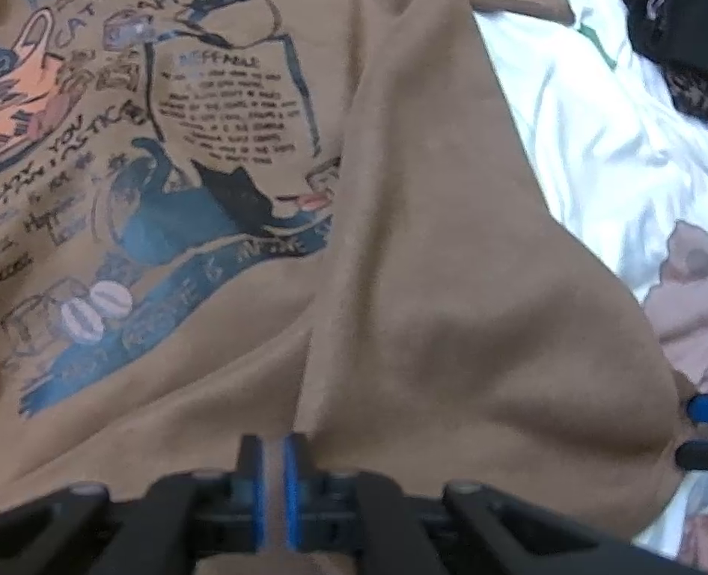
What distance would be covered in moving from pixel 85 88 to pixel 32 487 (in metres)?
0.176

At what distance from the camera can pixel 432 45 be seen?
28.8cm

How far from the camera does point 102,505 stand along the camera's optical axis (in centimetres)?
8.1

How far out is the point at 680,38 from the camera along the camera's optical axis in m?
0.368

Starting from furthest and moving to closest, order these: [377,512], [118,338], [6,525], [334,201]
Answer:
[334,201]
[118,338]
[377,512]
[6,525]

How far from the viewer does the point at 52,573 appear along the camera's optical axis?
6.0 centimetres

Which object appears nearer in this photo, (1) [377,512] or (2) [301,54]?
(1) [377,512]

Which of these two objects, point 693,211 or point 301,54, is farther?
point 693,211

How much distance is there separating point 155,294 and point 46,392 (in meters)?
0.057

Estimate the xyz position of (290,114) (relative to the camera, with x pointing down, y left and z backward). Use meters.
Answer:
(-0.081, 0.028, -0.250)

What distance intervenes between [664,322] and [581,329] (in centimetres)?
11.6

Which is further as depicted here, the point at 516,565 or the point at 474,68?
the point at 474,68

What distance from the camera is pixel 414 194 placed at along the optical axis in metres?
0.238

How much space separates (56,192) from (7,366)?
0.237 ft

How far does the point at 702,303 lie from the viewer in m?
0.315

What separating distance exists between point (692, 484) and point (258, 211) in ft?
0.942

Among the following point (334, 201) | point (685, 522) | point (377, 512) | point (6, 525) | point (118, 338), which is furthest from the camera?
point (685, 522)

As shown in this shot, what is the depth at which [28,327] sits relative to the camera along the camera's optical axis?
0.610 feet

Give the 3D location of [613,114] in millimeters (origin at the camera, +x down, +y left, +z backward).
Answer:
(-121, -185, -347)

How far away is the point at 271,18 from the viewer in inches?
10.81

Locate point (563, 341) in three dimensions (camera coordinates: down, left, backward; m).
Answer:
(0.022, -0.089, -0.222)

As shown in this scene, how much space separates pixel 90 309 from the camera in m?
0.193

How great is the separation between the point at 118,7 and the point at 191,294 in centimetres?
18.0
